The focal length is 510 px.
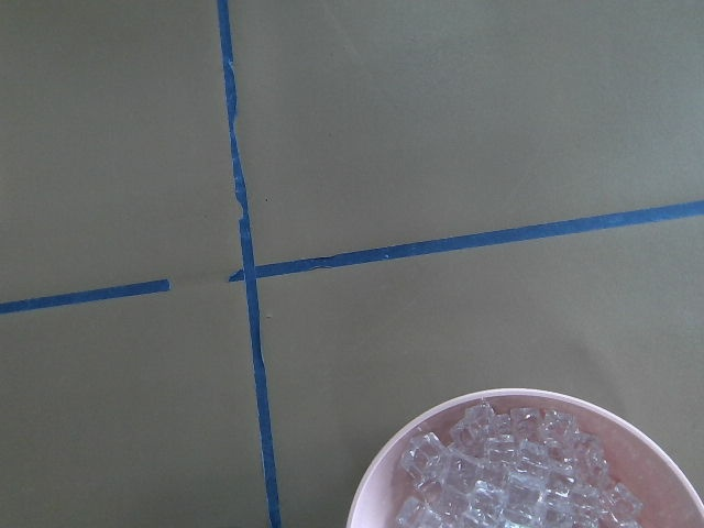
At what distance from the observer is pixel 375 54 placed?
41.0 centimetres

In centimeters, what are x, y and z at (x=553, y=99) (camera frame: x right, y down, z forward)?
(15.1, -12.3, 38.3)

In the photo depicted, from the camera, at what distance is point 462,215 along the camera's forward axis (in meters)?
0.390

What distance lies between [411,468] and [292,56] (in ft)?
1.091

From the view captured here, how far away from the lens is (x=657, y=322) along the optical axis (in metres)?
0.362

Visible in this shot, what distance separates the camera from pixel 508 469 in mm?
332

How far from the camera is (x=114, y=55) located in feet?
1.485

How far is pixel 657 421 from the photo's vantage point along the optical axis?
0.359 metres

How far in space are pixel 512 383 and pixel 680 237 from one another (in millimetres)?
159

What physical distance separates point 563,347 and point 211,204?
300 mm

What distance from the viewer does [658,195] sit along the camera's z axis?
367mm

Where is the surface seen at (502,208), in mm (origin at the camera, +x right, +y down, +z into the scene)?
(113, -41, 386)

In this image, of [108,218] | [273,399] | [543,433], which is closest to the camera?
[543,433]

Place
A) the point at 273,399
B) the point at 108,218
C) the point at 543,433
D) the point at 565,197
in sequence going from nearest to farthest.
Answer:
the point at 543,433 < the point at 565,197 < the point at 273,399 < the point at 108,218

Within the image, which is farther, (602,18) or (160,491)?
(160,491)

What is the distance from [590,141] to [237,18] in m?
0.304

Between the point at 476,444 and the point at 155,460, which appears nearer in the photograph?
the point at 476,444

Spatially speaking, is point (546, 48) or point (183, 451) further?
point (183, 451)

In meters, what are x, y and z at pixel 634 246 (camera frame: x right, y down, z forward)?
(0.203, -0.011, 0.368)

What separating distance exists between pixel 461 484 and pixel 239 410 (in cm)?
18.3

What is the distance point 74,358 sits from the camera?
1.455 ft

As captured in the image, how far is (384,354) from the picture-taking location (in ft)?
1.297

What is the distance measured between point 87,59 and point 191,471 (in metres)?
0.373
